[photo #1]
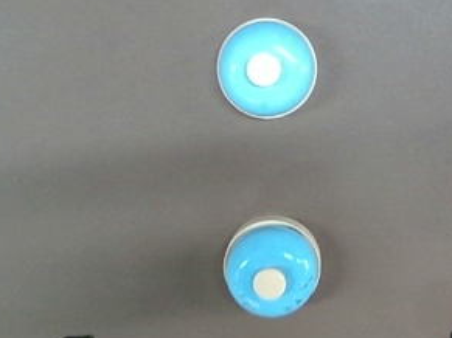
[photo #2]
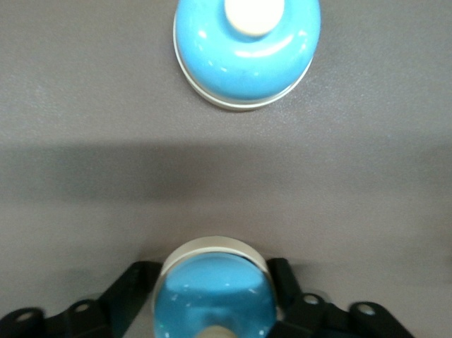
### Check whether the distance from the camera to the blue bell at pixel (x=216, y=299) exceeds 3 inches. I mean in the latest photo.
yes

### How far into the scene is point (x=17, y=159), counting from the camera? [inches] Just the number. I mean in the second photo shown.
5.3

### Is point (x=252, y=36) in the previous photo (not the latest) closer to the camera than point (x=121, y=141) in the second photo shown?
no

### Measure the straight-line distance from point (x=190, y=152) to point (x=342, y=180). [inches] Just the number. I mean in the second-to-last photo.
4.0

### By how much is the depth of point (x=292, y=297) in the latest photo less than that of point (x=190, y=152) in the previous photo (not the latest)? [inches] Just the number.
11.5

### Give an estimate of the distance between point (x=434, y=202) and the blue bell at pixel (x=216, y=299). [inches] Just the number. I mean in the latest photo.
4.8

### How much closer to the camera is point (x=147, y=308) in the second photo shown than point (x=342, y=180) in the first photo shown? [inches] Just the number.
9.7

